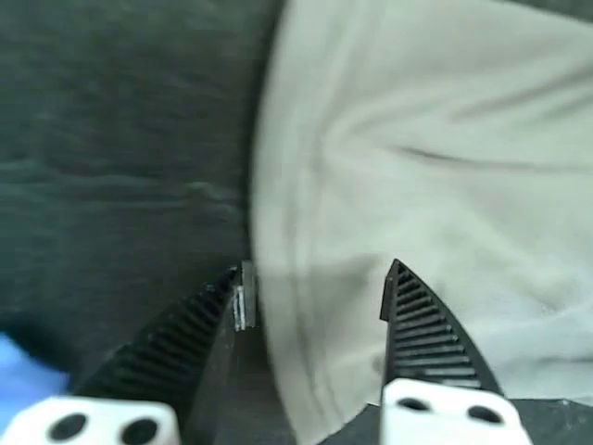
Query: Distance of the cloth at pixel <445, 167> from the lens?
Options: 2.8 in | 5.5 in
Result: 5.5 in
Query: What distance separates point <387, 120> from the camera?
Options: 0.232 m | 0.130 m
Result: 0.130 m
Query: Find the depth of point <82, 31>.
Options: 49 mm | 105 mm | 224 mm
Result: 105 mm
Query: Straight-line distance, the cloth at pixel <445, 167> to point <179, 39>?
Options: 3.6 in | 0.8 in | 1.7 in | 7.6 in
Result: 3.6 in
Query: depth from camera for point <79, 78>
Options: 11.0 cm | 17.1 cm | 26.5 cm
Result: 11.0 cm
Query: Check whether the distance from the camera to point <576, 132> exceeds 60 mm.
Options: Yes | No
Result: Yes
